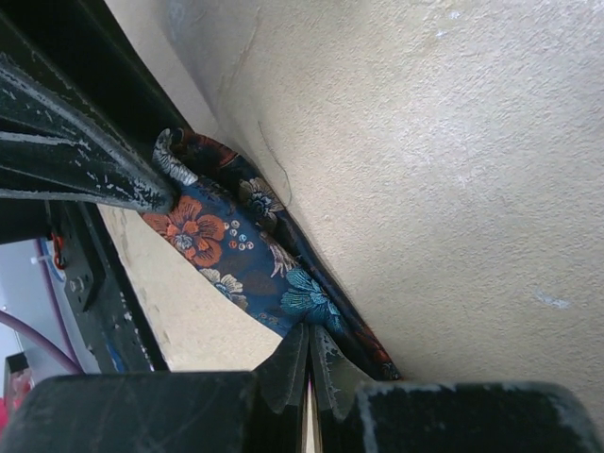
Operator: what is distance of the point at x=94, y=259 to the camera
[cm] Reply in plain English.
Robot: Seen from the camera, the point at x=94, y=259 lies at a depth of 32.7 centimetres.
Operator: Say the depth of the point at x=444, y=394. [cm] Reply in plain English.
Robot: Measured from the camera, the point at x=444, y=394 is 3.3 centimetres away.
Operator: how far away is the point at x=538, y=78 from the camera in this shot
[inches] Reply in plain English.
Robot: In this image, the depth of the point at x=538, y=78 is roughly 3.5 inches.
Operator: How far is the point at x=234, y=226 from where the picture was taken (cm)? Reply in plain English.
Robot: The camera sees the point at x=234, y=226 at a depth of 14.5 centimetres.
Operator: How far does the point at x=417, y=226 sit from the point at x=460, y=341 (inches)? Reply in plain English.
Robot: The Euclidean distance from the point at x=460, y=341 to the point at x=417, y=226 measures 1.4 inches.
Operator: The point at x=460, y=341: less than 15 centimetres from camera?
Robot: Yep
